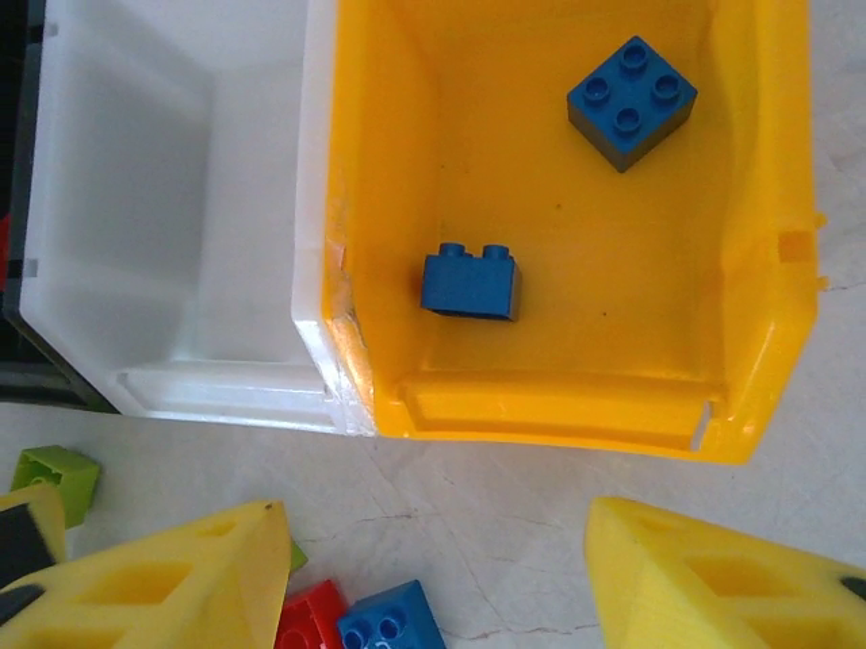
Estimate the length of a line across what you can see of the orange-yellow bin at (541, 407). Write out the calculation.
Actual size ≈ 12.1 cm
Edges: (322, 231), (817, 231)
Apparent size = 817 - 322 = 495 px
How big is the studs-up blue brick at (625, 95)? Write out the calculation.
Actual size ≈ 3.4 cm
Edges: (599, 65), (662, 138)
Apparent size = √((662 - 599)² + (138 - 65)²) = 96 px
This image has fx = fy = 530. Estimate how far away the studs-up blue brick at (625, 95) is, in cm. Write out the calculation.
Distance from the camera = focal length × actual size / apparent size = 530 × 3.4 / 96 = 18.8 cm
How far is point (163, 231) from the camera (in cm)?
23.0
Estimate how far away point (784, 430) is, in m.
0.18
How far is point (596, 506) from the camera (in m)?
0.09
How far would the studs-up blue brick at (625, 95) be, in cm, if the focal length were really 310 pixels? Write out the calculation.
Distance from the camera = focal length × actual size / apparent size = 310 × 3.4 / 96 = 11.0 cm
